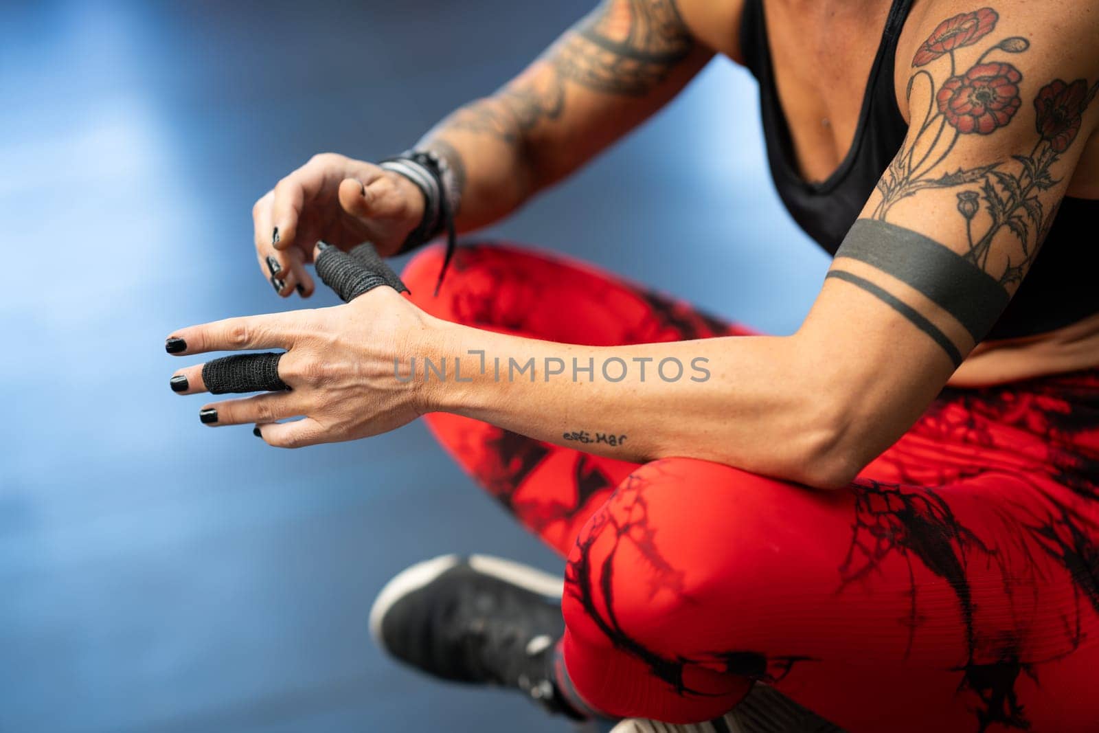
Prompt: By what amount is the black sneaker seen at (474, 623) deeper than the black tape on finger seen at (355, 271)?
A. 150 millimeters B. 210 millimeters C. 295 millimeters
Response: C

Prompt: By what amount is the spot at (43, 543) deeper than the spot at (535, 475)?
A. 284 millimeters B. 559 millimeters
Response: A

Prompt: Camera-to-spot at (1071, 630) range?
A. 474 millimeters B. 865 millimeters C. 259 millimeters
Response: B

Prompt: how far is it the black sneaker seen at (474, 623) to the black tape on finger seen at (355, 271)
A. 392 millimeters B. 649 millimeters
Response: A

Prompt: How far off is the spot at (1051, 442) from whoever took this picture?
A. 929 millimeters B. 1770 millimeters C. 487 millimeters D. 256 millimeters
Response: A

